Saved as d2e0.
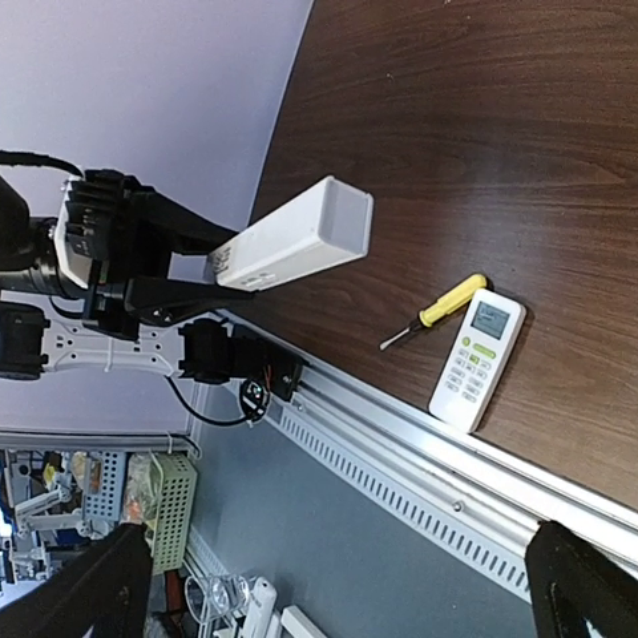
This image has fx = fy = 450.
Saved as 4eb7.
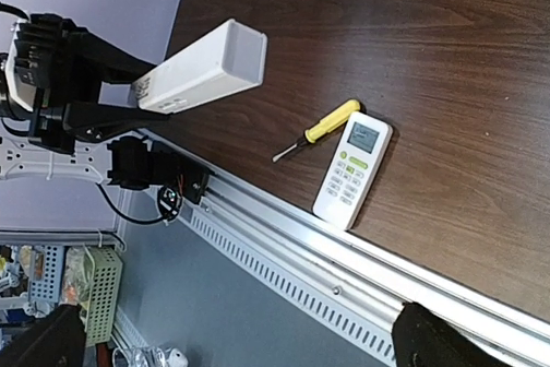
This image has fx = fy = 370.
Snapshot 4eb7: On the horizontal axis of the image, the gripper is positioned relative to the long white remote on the left.
